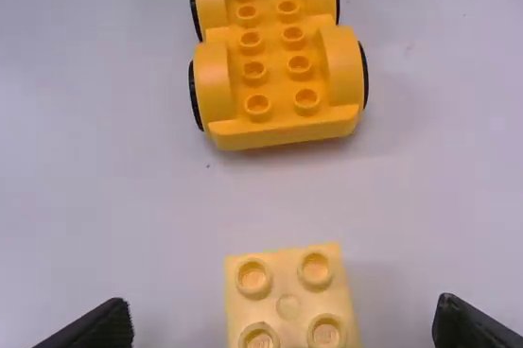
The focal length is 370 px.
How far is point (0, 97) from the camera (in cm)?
16.3
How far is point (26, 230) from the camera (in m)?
0.130
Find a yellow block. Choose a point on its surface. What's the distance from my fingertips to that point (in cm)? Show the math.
Where the fingertips would meet: at (281, 317), depth ≈ 9.5 cm
Yellow block: at (293, 338), depth ≈ 9.1 cm
Ahead = object depth − fingertip depth = 9.1 − 9.5 = -0.4 cm
Right of the fingertips ≈ 0.3 cm
Down from the fingertips ≈ 0.4 cm
Straight-line distance = √(ahead² + right² + down²) = √((-0.4)² + 0.3² + 0.4²) = 0.6 cm
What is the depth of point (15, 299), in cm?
11.9
